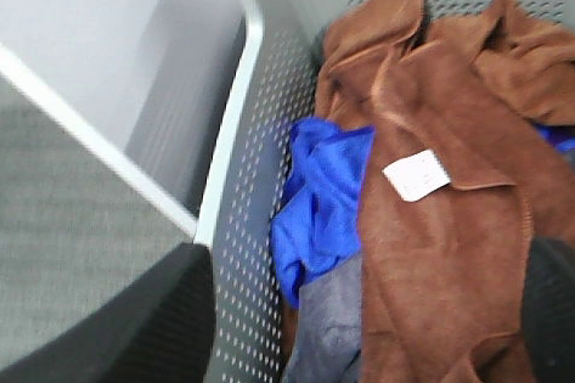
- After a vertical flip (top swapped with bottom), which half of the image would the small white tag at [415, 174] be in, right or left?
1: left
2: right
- 2
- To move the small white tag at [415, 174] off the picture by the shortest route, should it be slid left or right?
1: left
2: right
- 2
